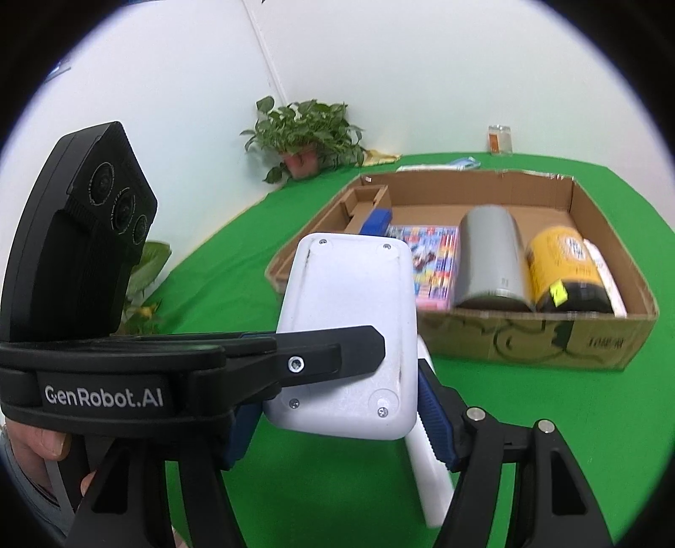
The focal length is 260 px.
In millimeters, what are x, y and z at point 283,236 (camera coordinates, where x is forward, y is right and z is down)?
(596, -134, -138)

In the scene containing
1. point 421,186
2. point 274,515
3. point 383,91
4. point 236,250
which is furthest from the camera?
point 383,91

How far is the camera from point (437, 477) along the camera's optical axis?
0.448 ft

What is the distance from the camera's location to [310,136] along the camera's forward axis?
2.801 feet

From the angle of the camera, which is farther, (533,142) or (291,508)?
(533,142)

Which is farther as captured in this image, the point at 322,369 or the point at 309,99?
the point at 309,99

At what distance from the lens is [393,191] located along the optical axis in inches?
20.33

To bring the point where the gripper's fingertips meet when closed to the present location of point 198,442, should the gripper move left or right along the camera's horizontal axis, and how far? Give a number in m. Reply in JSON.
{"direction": "left", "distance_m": 0.043}

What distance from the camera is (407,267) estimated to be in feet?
0.41

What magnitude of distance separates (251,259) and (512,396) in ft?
1.75

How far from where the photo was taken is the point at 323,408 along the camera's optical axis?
0.10m

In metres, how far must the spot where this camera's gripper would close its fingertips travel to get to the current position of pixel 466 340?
0.14

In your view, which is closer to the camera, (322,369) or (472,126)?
(322,369)

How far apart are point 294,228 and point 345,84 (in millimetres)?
761

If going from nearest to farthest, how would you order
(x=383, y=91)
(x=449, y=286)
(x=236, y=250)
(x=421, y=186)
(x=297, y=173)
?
(x=449, y=286) → (x=421, y=186) → (x=236, y=250) → (x=383, y=91) → (x=297, y=173)

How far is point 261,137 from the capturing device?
2.885ft

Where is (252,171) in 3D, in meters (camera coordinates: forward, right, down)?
(0.948, -0.360, -0.510)

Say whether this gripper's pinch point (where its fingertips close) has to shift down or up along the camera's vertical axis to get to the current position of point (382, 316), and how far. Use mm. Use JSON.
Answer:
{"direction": "up", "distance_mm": 27}

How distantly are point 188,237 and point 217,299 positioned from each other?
45.1 cm

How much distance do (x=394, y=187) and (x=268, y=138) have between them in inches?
26.29

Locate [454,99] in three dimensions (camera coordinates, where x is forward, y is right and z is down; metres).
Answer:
(0.715, 0.434, -0.742)

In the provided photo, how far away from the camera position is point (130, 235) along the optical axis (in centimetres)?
8.9

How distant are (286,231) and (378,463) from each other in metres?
0.55

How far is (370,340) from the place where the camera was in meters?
0.10

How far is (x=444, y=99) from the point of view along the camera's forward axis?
73.3 centimetres

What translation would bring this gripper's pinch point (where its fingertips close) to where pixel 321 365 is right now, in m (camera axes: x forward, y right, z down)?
(-0.046, -0.007, -0.014)

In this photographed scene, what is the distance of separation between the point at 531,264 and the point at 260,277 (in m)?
0.43
